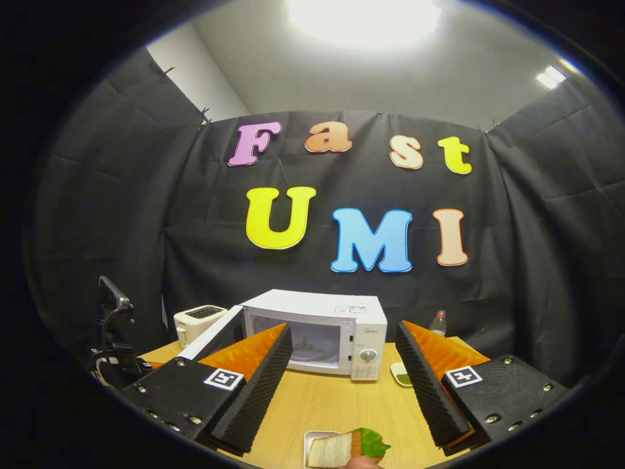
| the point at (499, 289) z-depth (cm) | 65.3 |
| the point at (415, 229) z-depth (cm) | 81.7 |
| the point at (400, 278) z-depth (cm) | 79.3 |
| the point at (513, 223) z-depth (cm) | 64.1 |
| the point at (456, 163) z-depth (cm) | 83.2 |
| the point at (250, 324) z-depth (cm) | 53.3 |
